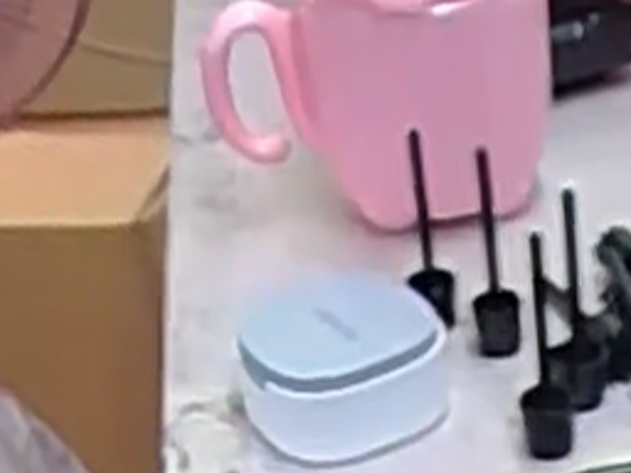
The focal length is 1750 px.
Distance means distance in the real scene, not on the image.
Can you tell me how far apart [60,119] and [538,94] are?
1182 mm

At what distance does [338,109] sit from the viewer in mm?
606

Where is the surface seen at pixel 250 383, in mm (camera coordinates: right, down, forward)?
(-18, 40, 481)

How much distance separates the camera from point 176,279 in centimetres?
56.2

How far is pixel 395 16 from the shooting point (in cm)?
52.6

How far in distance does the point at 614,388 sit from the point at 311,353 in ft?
0.275

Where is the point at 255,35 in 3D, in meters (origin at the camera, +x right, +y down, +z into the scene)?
(-0.019, -0.065, 0.568)

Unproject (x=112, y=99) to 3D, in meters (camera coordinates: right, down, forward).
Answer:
(-0.189, -0.128, 1.639)

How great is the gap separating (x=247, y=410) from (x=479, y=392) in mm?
67

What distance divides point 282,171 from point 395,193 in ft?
0.206

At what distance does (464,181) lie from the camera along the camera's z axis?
2.036 ft

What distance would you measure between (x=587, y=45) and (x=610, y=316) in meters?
0.199

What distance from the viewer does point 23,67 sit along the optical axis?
46.05 inches

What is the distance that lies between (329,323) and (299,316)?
1.1 cm

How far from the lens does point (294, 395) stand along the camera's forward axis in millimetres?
465

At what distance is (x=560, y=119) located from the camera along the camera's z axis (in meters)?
0.627

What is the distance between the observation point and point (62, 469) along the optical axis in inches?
42.70

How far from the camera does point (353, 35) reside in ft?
1.820
